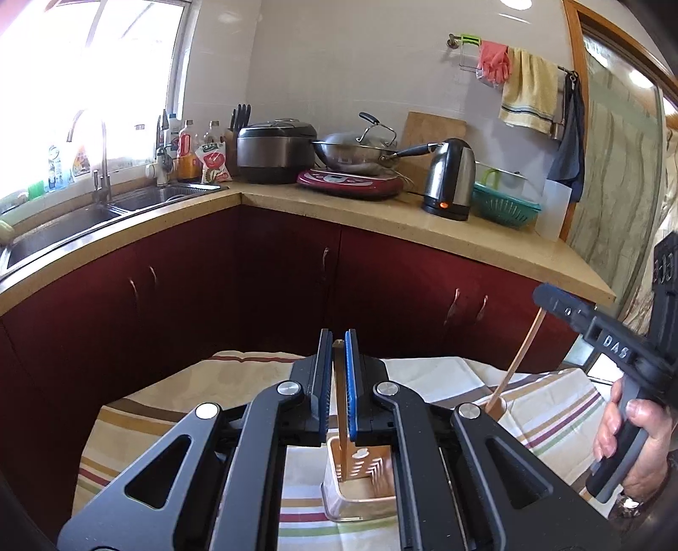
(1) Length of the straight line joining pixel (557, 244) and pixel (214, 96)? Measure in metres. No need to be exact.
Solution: Roughly 1.69 m in a straight line.
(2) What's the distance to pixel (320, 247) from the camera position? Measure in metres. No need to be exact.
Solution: Maybe 0.71 m.
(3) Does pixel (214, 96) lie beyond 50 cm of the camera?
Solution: Yes
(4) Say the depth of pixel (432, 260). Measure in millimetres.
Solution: About 582 mm.
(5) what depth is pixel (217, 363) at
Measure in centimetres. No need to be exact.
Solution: About 41 cm.
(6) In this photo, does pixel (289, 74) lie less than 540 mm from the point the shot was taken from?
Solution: No
